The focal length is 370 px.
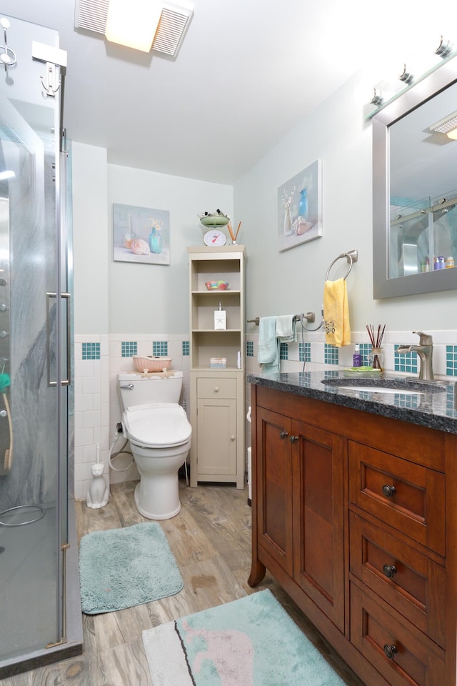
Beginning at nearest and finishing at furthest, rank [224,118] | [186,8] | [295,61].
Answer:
[186,8] → [295,61] → [224,118]

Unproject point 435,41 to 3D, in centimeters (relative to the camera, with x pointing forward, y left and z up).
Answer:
(134, -75, 109)

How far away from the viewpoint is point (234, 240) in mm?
2854

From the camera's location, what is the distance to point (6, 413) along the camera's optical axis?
1.42 meters

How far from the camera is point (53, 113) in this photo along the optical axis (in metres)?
1.31

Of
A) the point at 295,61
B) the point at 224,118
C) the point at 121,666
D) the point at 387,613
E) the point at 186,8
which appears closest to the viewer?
the point at 387,613

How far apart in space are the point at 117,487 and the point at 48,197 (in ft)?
6.95

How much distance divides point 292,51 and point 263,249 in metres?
1.20

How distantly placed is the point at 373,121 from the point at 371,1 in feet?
1.36

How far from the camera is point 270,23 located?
1.56 m

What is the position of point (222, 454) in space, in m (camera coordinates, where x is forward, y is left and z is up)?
(2.74, 0.04, -0.82)

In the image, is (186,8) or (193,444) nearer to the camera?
(186,8)

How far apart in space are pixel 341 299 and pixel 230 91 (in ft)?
4.18

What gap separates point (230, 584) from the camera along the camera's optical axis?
161cm

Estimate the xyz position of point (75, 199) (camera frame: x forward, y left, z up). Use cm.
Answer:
(254, 104, 98)

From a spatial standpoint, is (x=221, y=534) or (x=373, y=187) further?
(x=221, y=534)

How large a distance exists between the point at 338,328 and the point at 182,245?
1.70 meters

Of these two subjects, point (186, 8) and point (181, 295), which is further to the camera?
point (181, 295)

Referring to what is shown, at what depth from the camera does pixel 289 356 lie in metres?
2.37

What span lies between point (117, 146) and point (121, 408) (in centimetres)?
183

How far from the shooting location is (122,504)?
245 cm

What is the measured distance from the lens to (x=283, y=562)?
138 centimetres

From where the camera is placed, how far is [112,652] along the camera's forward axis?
1269mm
